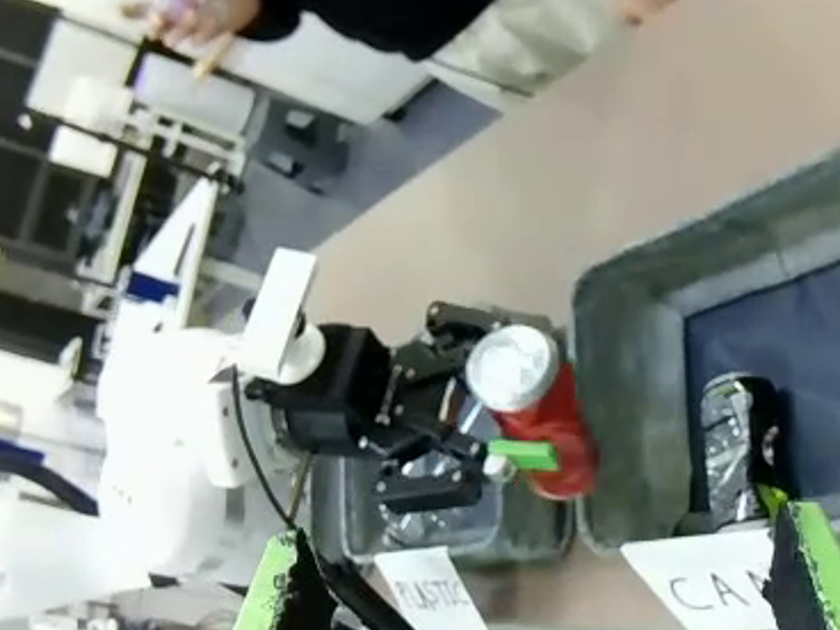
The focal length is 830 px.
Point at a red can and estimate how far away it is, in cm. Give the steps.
Pixel: (517, 370)
Edge pixels: (505, 435), (576, 389)
Size in pixels = √((576 − 505)² + (435 − 389)²) = 85 px
True size ≈ 4.7 cm
Distance = focal length × true size / size in pixels = 830 × 4.7 / 85 = 45.9 cm
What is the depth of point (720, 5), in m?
0.73
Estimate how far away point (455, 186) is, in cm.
105.2
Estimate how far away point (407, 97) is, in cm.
345.9
